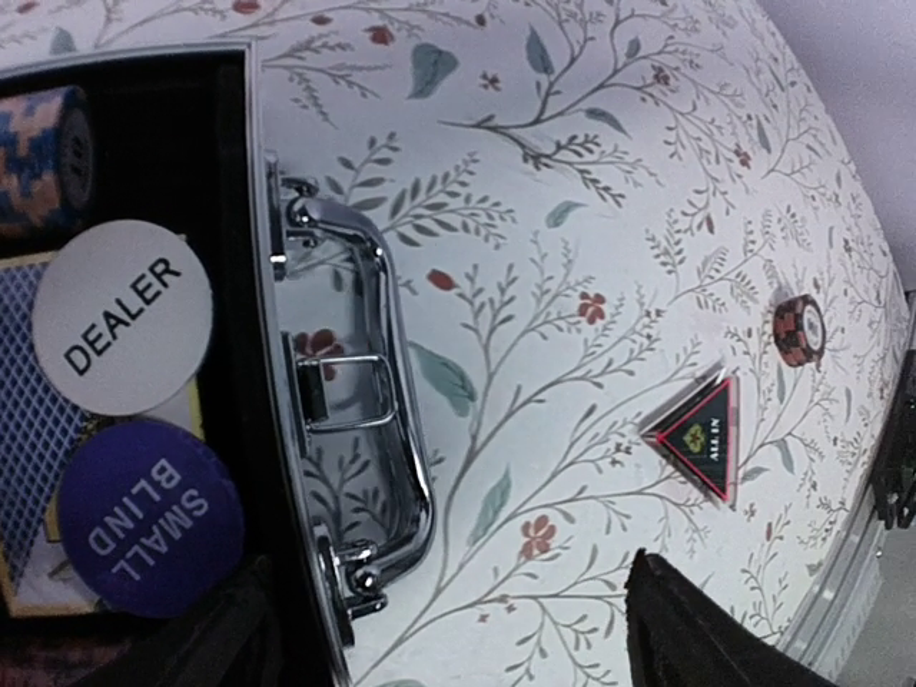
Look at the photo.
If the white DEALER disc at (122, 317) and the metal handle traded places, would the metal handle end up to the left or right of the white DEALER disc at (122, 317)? left
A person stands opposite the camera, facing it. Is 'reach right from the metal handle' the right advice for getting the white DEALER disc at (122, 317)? yes
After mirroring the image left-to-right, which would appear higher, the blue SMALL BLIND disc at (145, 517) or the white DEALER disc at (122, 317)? the white DEALER disc
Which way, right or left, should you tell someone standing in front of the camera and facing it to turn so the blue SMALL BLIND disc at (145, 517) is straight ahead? right
